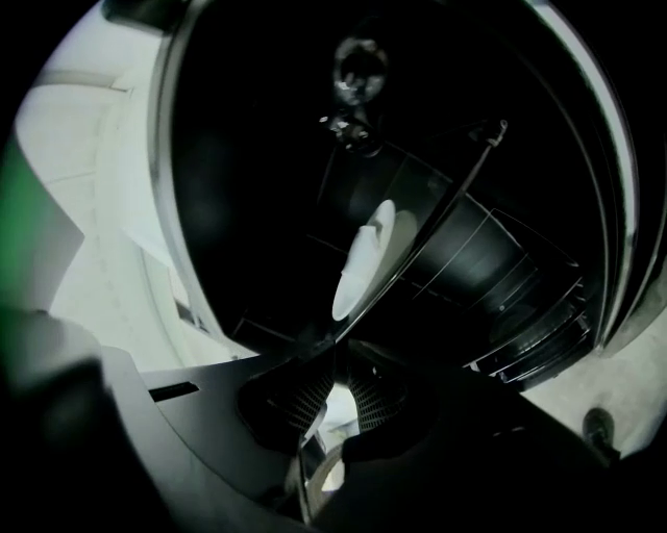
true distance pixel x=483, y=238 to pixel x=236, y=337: 0.523 meters
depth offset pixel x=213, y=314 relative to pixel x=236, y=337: -0.046 meters
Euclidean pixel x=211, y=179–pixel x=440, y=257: 0.416 meters
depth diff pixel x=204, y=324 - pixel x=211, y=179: 0.094 meters
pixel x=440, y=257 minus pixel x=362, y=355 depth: 0.255 meters
